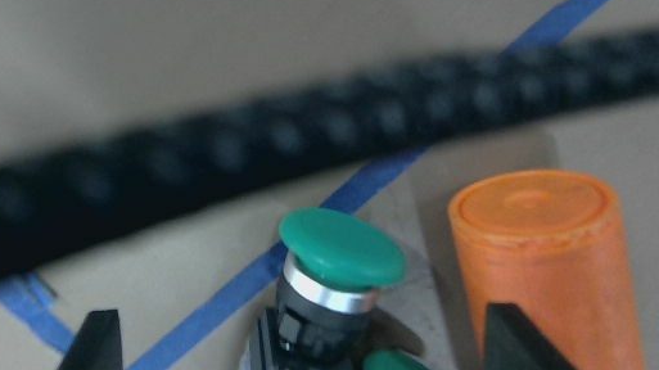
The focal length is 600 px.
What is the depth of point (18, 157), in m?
0.19
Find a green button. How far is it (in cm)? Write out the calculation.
Location: (343, 252)
Endpoints: (281, 231), (404, 272)
Span in the image = sqrt((404 - 281)**2 + (272 - 231)**2) = 130 px
True span ~ 3.7 cm
Depth = focal length * true span / span in the image = 600 * 3.7 / 130 = 17.1 cm
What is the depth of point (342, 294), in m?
0.17
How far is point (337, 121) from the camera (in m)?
0.19
